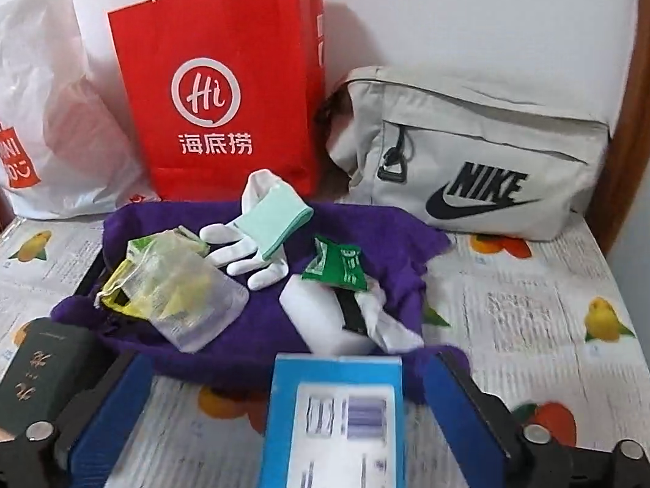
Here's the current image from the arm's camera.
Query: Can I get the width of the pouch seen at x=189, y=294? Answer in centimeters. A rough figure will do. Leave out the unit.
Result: 10
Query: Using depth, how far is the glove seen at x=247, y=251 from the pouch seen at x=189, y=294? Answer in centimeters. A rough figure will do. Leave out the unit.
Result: 9
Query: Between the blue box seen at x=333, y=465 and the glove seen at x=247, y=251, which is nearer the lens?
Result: blue box
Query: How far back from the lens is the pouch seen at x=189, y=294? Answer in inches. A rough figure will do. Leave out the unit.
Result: 13
